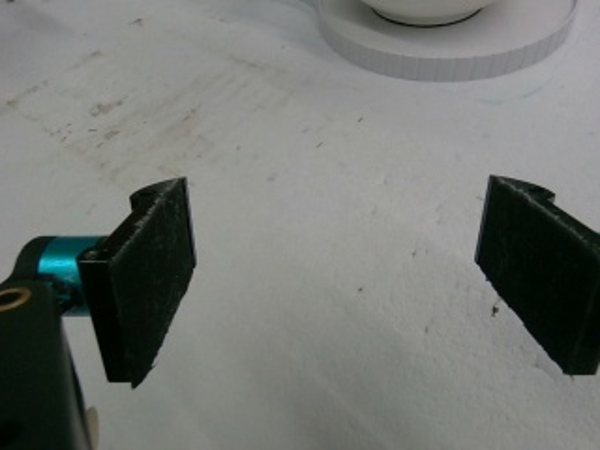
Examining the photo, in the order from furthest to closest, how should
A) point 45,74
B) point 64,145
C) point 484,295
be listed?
point 45,74 > point 64,145 > point 484,295

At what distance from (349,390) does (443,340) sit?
0.038 metres

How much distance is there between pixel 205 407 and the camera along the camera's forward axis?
0.142m

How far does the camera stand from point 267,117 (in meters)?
0.236

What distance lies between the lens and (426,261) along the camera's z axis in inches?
6.52

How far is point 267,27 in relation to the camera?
0.302 m

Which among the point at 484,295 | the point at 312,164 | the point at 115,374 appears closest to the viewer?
the point at 115,374

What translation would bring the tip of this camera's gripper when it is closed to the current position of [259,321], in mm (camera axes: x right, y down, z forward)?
(-25, 31, 47)

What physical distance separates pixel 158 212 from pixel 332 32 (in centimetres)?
22.2

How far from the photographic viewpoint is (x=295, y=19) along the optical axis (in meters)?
0.304

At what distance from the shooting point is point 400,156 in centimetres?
20.4

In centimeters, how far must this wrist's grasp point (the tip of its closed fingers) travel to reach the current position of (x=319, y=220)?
7.4

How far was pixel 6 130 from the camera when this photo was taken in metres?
0.261

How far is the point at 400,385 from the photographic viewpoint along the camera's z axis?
138mm

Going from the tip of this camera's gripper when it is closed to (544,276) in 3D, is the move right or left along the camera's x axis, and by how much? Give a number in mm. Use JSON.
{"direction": "right", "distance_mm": 41}

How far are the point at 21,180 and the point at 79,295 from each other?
19.2 centimetres

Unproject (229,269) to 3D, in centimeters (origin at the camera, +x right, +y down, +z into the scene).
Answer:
(-3.0, 1.9, 17.5)

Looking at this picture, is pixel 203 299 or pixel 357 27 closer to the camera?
pixel 203 299

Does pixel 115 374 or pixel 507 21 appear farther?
pixel 507 21

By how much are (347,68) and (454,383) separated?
19.5cm

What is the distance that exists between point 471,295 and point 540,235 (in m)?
0.076

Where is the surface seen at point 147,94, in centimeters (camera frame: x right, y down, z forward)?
(-10.0, -8.5, 26.6)

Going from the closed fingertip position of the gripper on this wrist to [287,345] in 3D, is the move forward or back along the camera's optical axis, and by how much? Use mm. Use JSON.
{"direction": "forward", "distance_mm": 39}

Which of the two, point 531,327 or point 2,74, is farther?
point 2,74

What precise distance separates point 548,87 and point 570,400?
6.69 inches

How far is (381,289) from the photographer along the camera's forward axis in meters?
0.161

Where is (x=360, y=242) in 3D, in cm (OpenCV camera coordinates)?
(2.6, 0.8, 17.5)
